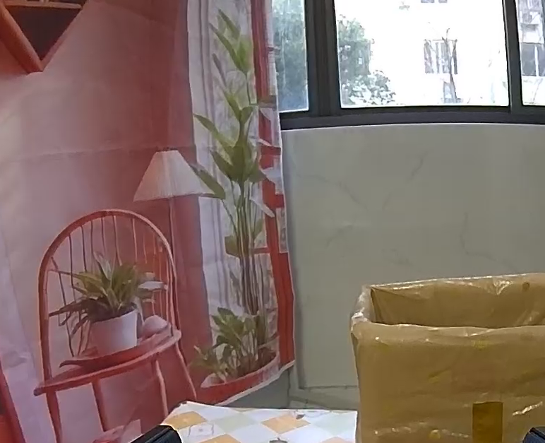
How far would I have to move to get from the spot at pixel (266,244) to the spot at pixel (307,105) in a straight line?
a) 145cm
b) 33cm
c) 70cm
d) 303cm
c

How far away does the spot at pixel (94,267) sit from the point where this was shot?
a) 82cm
b) 57cm
c) 118cm
c

whats closer to the camera the spot at pixel (217,336) or the spot at pixel (513,2)
a) the spot at pixel (217,336)
b) the spot at pixel (513,2)
a

The spot at pixel (389,85) or the spot at pixel (266,244): which one is nearer the camera?
a) the spot at pixel (389,85)
b) the spot at pixel (266,244)
b

How far is it from the spot at pixel (389,85) over to the spot at pixel (513,2)?
a) 65cm
b) 37cm
a

